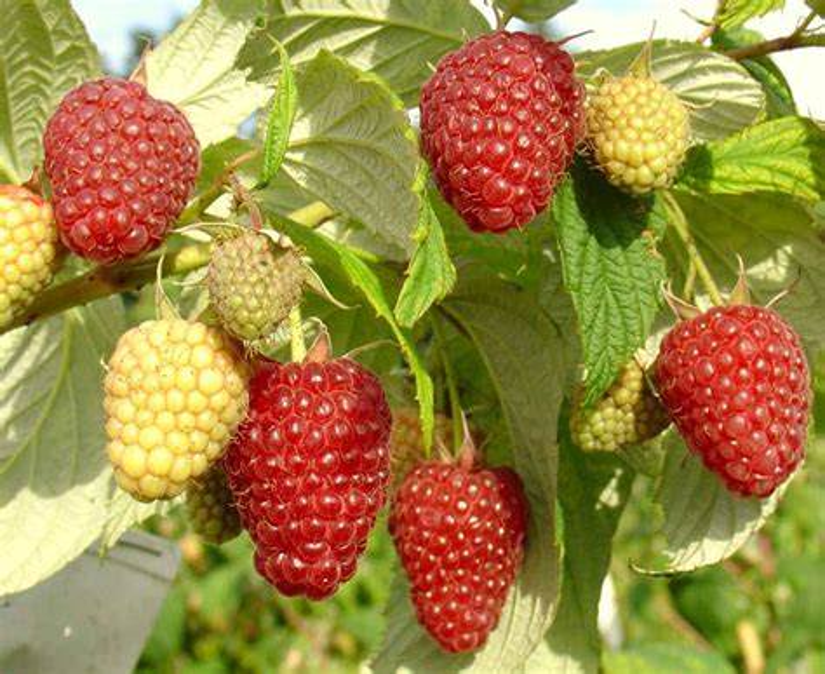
object width the ripe red raspberry at pixel <310, 471> ... 2 centimetres.
the berry cluster at pixel <502, 128> grasp width ... 2 centimetres.
direct distance the green leaf at pixel <610, 270>–the ripe red raspberry at pixel <310, 471> ... 5 centimetres.
foreground pick, the plant stem at pixel <449, 385> vs the berry cluster at pixel <502, 128> ... The berry cluster.
